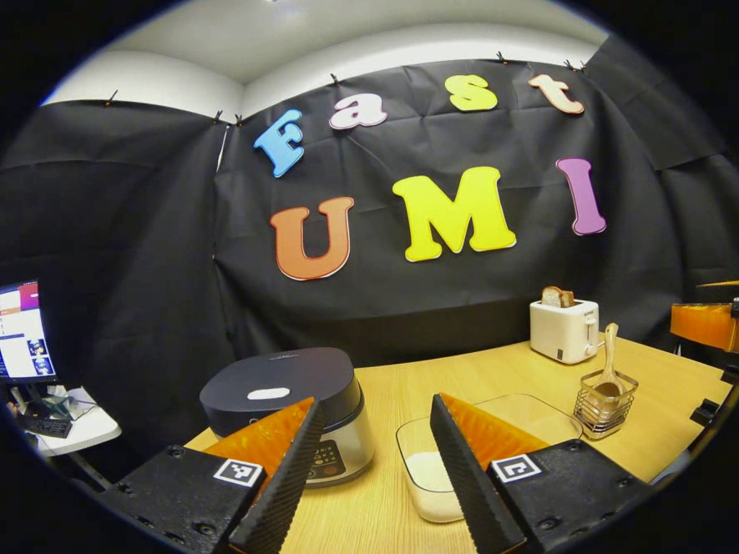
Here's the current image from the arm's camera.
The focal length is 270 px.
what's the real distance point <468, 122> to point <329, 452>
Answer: 99.1 centimeters
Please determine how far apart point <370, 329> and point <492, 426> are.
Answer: 71.0 centimeters
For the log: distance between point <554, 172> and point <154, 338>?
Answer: 145.9 centimeters
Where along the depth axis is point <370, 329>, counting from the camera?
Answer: 79.5 centimeters
